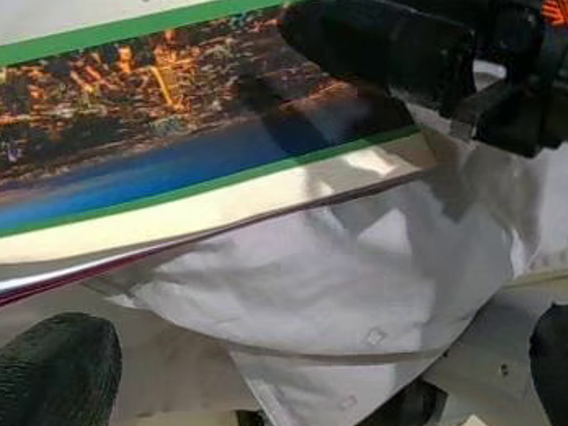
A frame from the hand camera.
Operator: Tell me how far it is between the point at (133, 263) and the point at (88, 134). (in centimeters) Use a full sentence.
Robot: The Euclidean distance from the point at (133, 263) to the point at (88, 134) measures 5.4 cm.
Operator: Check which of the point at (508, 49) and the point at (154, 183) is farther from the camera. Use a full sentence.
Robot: Looking at the point at (508, 49) and the point at (154, 183), the one further back is the point at (154, 183).
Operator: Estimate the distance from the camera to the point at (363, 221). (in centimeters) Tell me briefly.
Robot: The camera depth at the point at (363, 221) is 29.8 cm.
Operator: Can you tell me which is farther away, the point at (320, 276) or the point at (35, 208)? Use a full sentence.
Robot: For the point at (320, 276) versus the point at (35, 208), the deeper object is the point at (320, 276).
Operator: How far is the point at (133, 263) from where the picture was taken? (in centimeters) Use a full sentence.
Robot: The point at (133, 263) lies at roughly 26.5 cm from the camera.
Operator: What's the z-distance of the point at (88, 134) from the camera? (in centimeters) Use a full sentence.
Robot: Relative to the camera, the point at (88, 134) sits at a depth of 26.5 cm.
